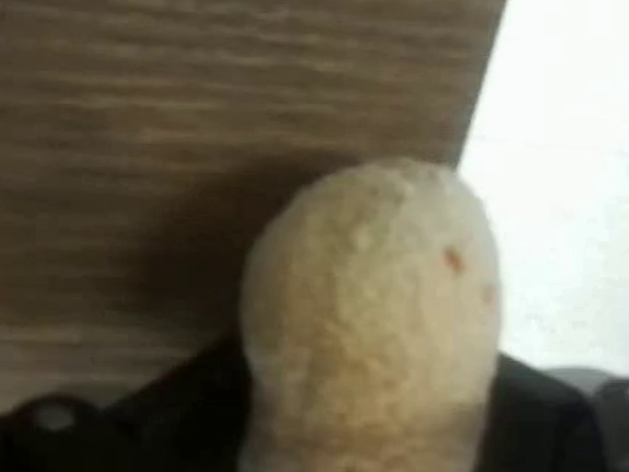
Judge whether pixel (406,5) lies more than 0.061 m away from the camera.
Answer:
Yes
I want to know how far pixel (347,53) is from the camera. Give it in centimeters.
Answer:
Looks like 15.1 cm.
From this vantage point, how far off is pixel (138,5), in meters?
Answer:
I'd estimate 0.137 m.
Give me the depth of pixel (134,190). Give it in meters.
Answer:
Pixel (134,190) sits about 0.148 m away.
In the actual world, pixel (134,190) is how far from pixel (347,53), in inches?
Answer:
Roughly 1.4 in.
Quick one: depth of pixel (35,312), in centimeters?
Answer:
Pixel (35,312) sits about 15.0 cm away.
